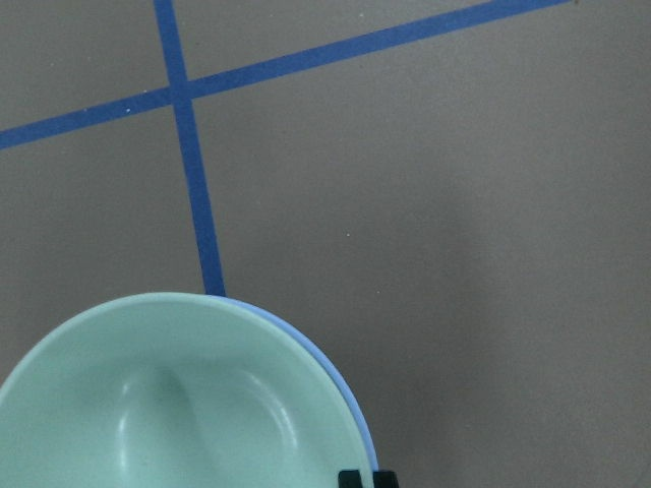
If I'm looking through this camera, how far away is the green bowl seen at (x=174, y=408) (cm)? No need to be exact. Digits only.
19
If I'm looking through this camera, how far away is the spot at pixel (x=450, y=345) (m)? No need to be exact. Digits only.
0.21
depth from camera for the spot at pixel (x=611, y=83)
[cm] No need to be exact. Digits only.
22
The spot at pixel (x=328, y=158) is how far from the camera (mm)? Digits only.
227
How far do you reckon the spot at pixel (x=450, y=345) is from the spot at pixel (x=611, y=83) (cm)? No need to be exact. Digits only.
14
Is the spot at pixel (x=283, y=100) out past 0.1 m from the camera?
yes
